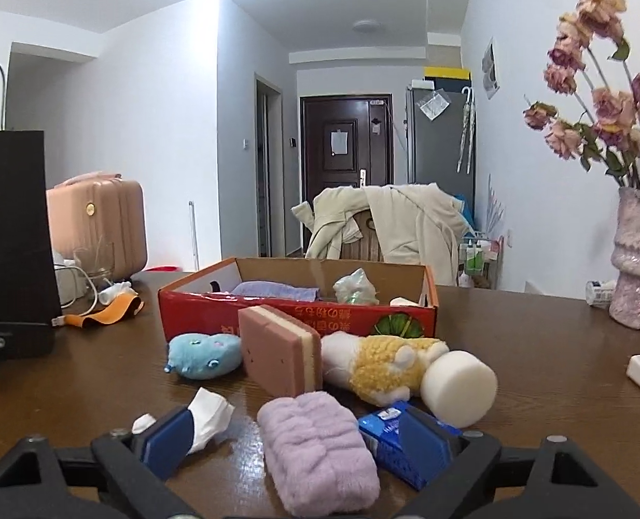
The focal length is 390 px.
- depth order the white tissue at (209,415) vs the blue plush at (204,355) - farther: The blue plush.
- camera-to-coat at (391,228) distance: 1.24m.
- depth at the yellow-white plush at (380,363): 0.30m.
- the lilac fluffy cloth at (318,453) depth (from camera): 0.20m.
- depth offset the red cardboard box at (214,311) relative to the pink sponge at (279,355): 0.12m.
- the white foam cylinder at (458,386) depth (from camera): 0.27m.
